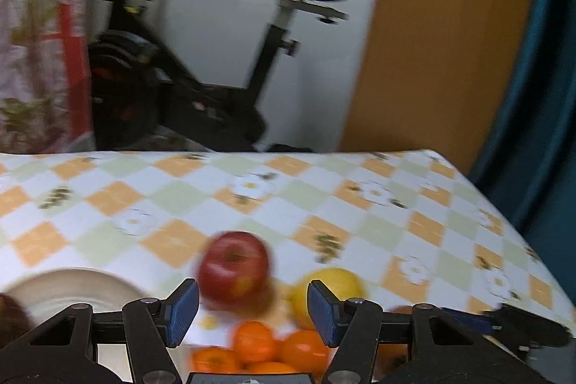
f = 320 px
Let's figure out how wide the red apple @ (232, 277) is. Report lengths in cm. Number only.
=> 5.5
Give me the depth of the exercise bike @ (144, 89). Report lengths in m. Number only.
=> 1.025
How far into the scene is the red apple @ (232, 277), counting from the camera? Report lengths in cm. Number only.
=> 23.1
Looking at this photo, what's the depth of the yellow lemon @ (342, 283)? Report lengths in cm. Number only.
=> 23.6
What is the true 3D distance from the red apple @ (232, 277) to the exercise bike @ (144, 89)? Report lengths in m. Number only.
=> 1.003
